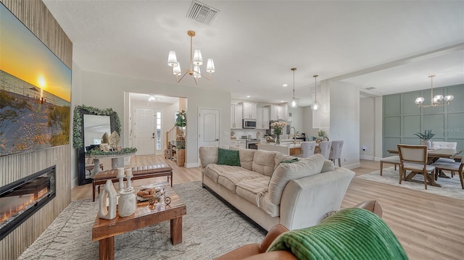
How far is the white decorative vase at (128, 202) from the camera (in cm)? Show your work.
Opposite edges: (127, 191), (127, 217)
True size: about 22.4 cm
Size in the image = 217 - 191 = 26 px
Focal length: about 170 px
Depth = focal length * true size / size in the image = 170 * 22.4 / 26 = 146.5 cm
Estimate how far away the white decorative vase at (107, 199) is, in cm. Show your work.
Opposite edges: (109, 179), (106, 219)
True size: about 34.7 cm
Size in the image = sqrt((109 - 106)^2 + (219 - 179)^2) = 40 px
Depth = focal length * true size / size in the image = 170 * 34.7 / 40 = 147.5 cm
